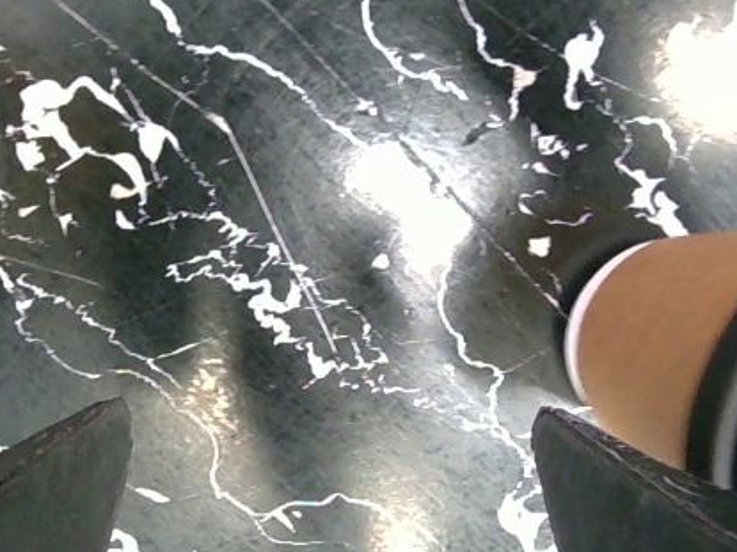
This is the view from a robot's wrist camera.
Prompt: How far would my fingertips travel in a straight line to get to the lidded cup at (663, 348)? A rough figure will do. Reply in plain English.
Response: The distance from the fingertips to the lidded cup at (663, 348) is 7cm.

